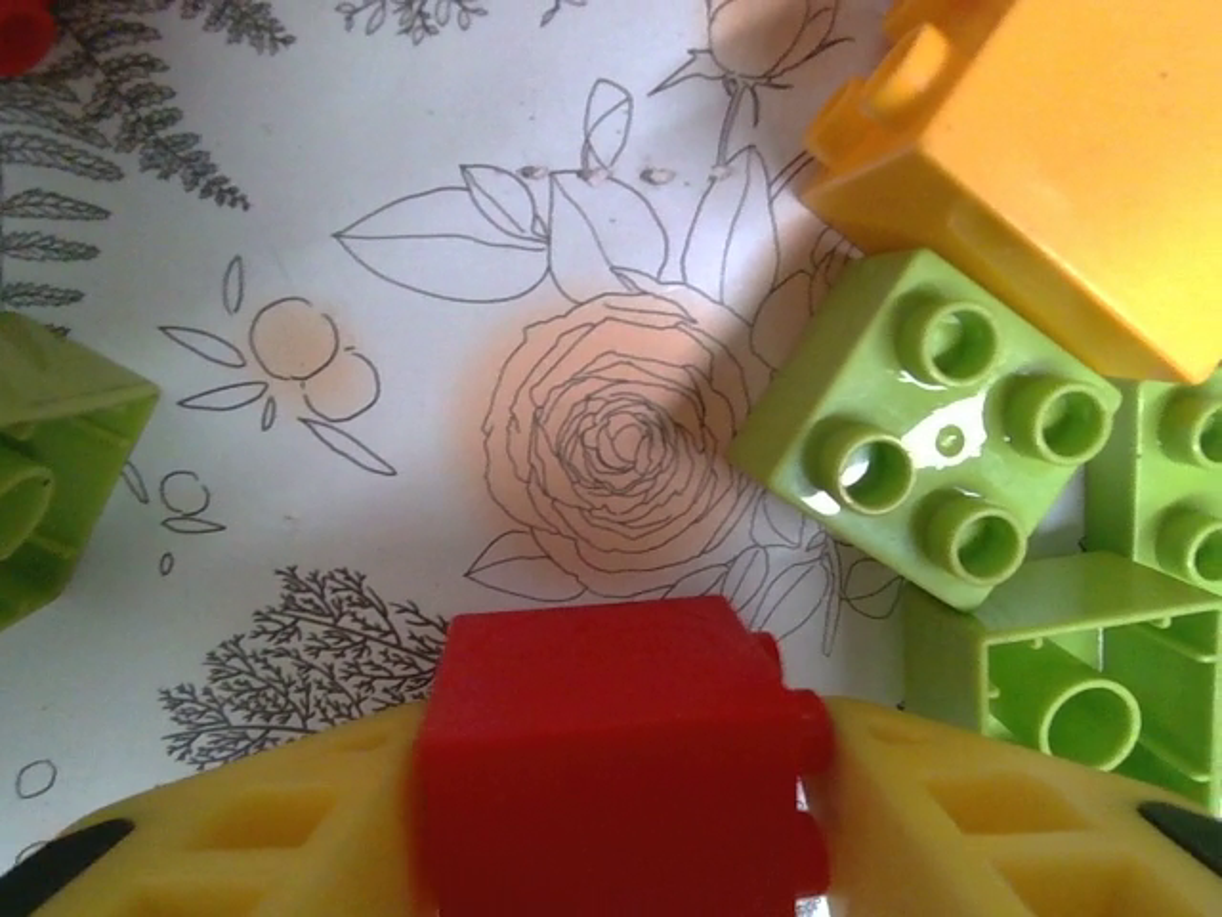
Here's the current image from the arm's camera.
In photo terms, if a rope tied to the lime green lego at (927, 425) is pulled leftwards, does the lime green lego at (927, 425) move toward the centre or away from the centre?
toward the centre

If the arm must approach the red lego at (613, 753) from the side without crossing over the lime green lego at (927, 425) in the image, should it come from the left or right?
left

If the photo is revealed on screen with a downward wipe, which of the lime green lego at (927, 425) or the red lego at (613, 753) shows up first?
the lime green lego

